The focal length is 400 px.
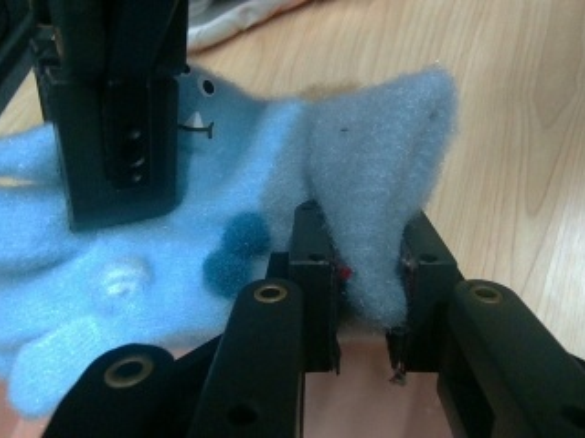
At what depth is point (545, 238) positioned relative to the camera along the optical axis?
0.20 metres

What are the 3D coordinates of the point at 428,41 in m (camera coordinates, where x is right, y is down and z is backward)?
(0.098, -0.129, -0.280)

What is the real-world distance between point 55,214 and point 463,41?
10.93 inches

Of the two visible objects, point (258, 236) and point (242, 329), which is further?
point (258, 236)

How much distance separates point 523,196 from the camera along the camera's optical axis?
216 millimetres

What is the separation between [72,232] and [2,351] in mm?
29

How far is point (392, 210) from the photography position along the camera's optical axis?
89 millimetres

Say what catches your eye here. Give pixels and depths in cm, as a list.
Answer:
- fabric [368,183]: 8.9 cm

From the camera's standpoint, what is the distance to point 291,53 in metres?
0.32

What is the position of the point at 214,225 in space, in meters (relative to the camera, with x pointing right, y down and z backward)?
(-0.021, 0.002, -0.108)

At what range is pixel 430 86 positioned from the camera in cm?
9.5

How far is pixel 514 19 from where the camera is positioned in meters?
0.26

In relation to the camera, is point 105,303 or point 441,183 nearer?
point 105,303

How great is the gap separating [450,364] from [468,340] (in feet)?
0.04

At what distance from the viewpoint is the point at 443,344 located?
78 millimetres

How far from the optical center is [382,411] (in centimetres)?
19.6

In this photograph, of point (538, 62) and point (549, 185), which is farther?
point (538, 62)

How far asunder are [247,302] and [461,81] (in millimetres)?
248
